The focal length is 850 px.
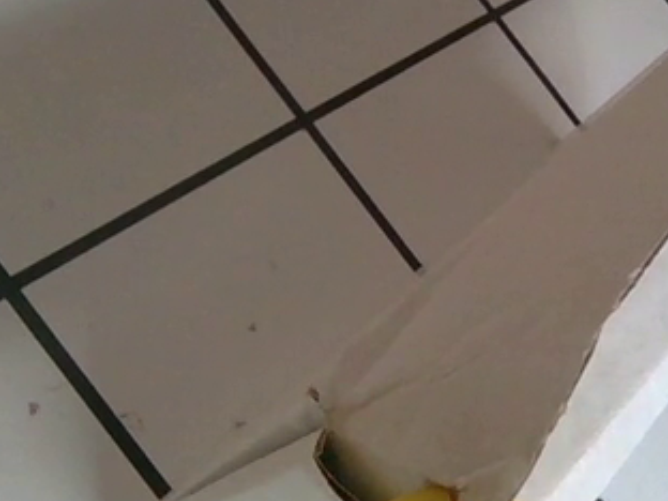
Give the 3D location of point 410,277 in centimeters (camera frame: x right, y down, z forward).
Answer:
(2.4, 0.8, 26.2)

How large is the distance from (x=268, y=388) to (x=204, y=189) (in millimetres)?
59

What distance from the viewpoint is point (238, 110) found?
0.850ft

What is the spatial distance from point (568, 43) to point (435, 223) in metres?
0.111

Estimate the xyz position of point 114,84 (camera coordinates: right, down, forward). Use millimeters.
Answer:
(-61, -47, 247)

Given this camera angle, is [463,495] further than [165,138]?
No

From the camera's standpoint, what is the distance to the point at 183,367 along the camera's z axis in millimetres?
226

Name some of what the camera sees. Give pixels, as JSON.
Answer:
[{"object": "box", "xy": [611, 294]}]

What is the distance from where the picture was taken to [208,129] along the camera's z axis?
0.831 ft

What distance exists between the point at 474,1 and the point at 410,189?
3.58 inches

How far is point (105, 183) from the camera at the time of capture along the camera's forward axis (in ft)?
0.773

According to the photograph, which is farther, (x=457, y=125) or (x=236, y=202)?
(x=457, y=125)

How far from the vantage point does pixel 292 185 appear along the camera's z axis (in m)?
0.257

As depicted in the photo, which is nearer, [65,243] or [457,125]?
[65,243]

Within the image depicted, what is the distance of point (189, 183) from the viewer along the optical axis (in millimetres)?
245

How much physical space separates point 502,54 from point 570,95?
0.032m

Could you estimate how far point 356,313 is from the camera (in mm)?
250

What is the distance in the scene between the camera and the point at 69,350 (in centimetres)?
21.7
